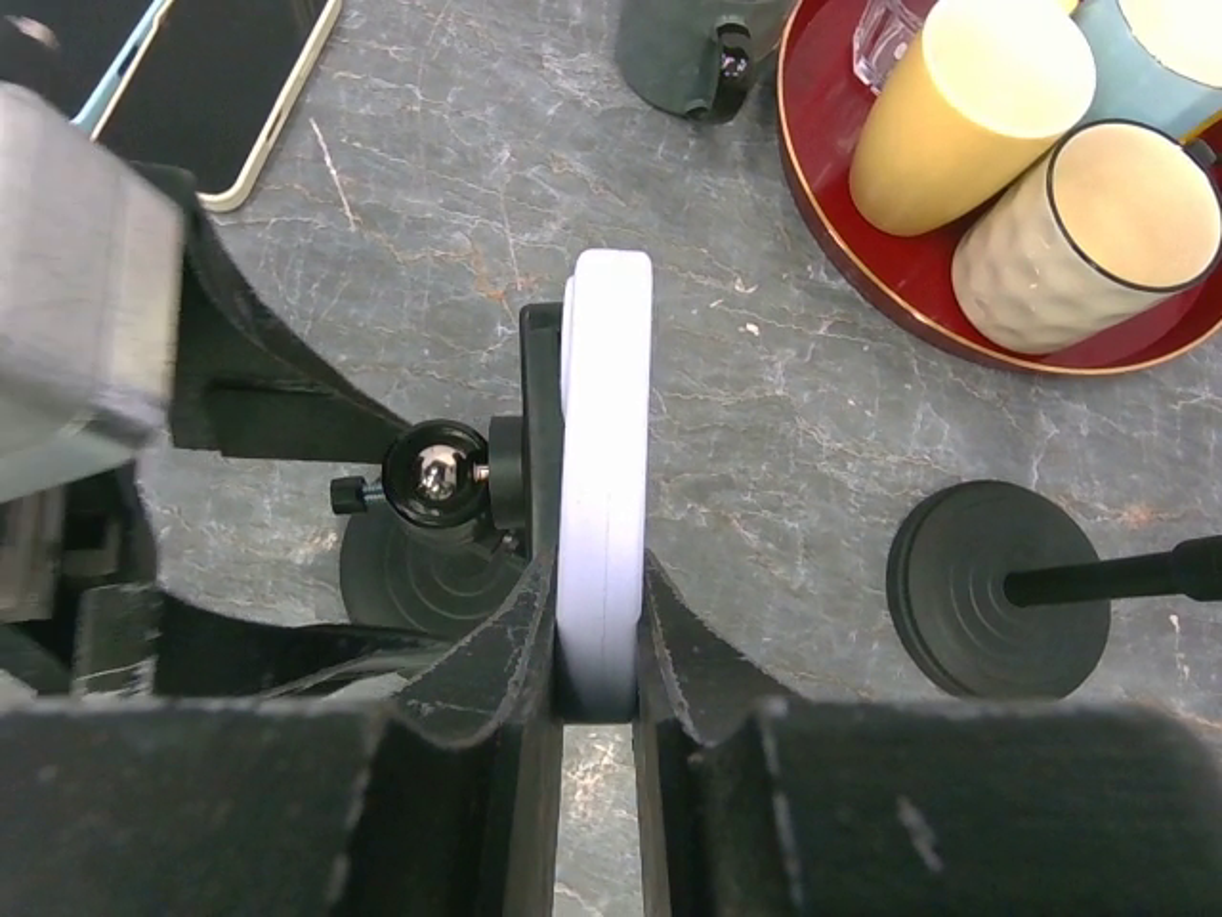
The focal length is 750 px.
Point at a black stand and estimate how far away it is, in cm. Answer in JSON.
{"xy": [1003, 591], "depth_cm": 35.4}
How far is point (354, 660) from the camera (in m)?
0.187
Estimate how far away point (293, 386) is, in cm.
20.0
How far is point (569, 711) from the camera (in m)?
0.113
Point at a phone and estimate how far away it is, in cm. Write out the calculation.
Position in the image: (205, 96)
Endpoints: (153, 36), (286, 111)
Size in the image = √((286 - 153)² + (111 - 36)²) = 153 px
True size ≈ 7.8 cm
Depth = focal length · true size / size in the image = 750 · 7.8 / 153 = 38.2 cm
